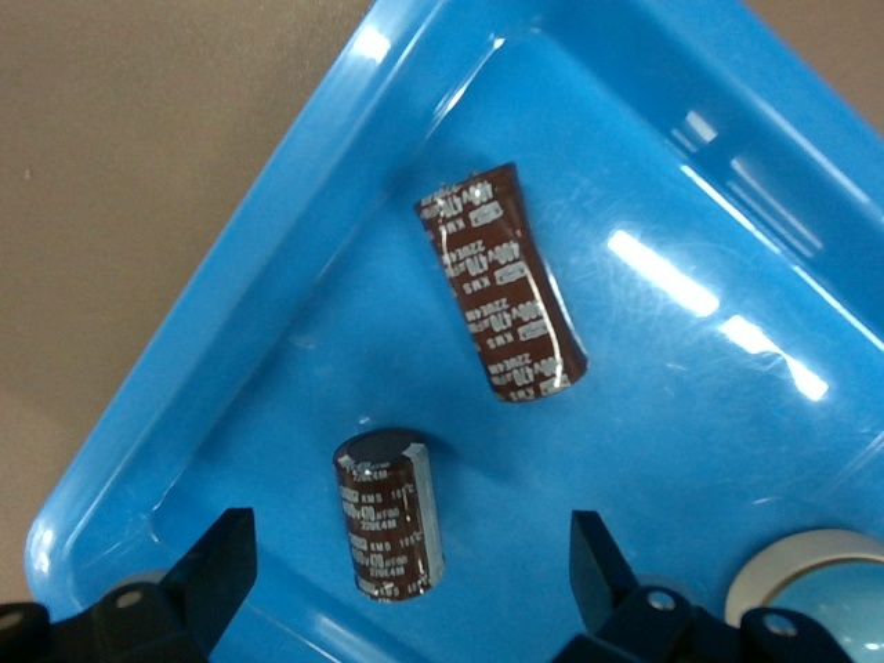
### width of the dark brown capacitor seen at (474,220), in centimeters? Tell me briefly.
To grasp the dark brown capacitor seen at (474,220), the gripper must open about 2.4 centimeters.

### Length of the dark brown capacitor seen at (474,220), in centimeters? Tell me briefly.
Physically, the dark brown capacitor seen at (474,220) is about 5.9 centimeters in length.

